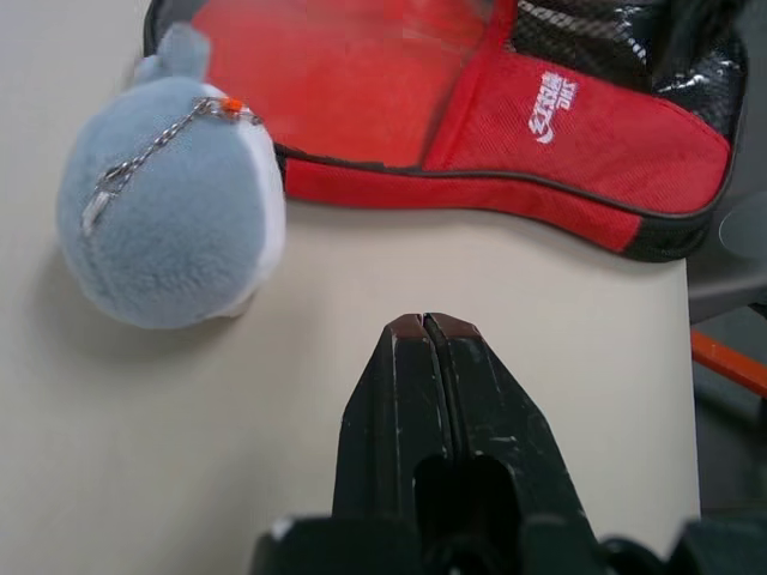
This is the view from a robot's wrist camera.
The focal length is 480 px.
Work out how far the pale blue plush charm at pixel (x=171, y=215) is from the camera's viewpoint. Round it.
13cm
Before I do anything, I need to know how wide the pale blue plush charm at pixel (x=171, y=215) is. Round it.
6cm
